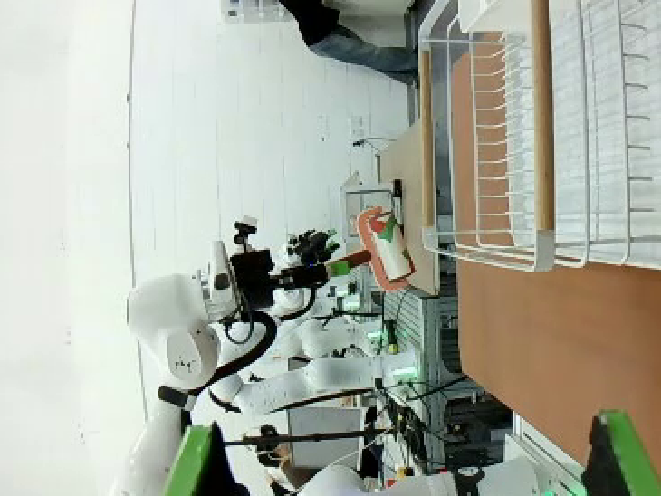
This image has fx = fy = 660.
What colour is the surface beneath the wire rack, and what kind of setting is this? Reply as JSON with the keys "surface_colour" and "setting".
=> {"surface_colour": "brown", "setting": "robotics lab or workshop"}
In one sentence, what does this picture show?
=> A sideways view of a workspace with white robot arms, a white wire rack with wooden handles, and a brown tabletop.
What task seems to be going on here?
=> A robot arm seems to be handling a reddish item near a rack, though the exact task isn't clear.
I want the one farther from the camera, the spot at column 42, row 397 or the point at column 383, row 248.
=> the spot at column 42, row 397
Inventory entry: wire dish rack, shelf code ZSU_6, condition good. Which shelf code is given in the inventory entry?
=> The shelf code is ZSU_6.
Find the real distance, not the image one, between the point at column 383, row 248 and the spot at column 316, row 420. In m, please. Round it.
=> 2.0 meters
